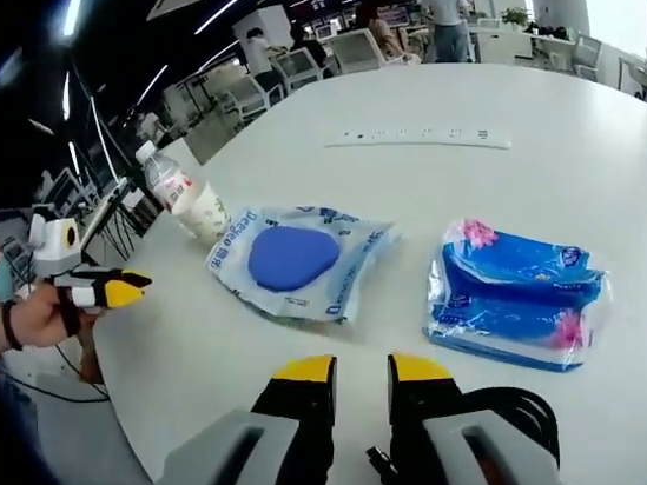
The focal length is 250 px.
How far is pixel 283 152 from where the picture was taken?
1.501 feet

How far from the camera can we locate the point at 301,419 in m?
0.062

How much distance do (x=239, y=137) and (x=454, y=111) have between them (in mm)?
604

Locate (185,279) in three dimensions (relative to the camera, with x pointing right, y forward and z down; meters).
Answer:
(-0.199, 0.317, 0.052)

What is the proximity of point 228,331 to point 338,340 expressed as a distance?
11.9 cm

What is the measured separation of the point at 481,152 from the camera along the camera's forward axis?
255 millimetres

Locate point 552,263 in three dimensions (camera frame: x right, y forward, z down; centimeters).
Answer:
(17.4, 13.2, 1.6)

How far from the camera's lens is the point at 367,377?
154 millimetres

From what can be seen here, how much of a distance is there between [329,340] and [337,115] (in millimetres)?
469

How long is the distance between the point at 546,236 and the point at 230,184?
499 mm

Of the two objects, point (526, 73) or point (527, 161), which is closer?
point (527, 161)

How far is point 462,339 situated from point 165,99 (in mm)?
5661

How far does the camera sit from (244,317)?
23.2 cm

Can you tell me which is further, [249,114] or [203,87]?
[203,87]

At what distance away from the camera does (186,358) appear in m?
0.225

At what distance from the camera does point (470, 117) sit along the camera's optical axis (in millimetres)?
318

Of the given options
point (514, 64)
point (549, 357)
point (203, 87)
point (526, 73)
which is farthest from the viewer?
point (203, 87)

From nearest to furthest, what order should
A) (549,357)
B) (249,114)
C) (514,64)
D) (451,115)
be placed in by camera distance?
(549,357), (451,115), (514,64), (249,114)

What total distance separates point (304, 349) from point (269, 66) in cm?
342.7

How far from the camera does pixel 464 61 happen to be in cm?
170.9

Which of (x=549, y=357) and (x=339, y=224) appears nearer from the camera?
(x=549, y=357)

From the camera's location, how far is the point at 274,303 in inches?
8.40

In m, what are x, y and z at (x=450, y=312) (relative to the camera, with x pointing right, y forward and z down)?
(0.085, 0.149, 0.048)
